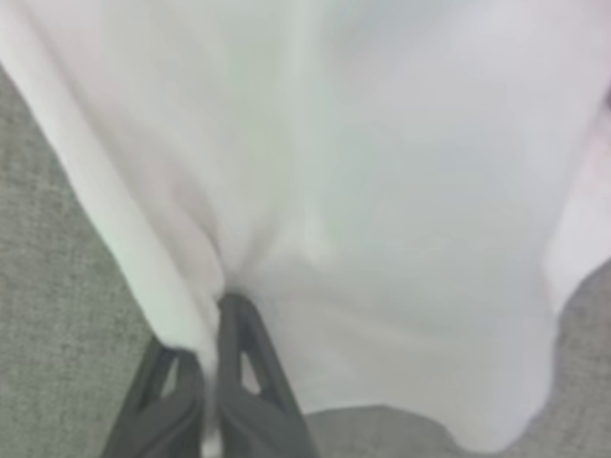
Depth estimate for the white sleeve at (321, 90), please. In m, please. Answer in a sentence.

The white sleeve at (321, 90) lies at roughly 0.094 m from the camera.

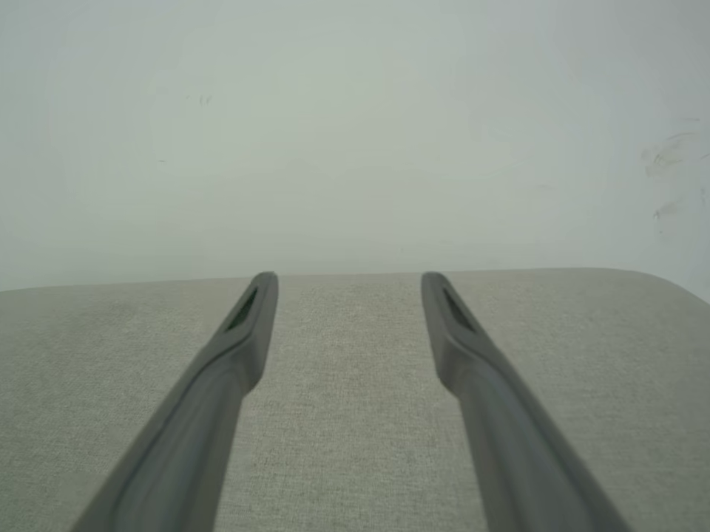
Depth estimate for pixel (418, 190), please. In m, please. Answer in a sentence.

Pixel (418, 190) lies at roughly 0.622 m from the camera.

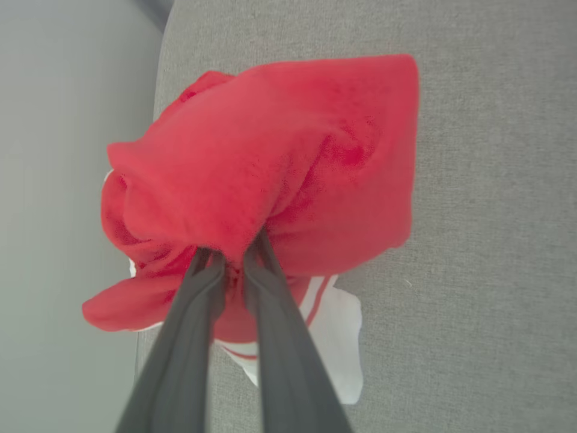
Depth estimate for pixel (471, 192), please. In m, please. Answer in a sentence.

Pixel (471, 192) lies at roughly 0.217 m from the camera.

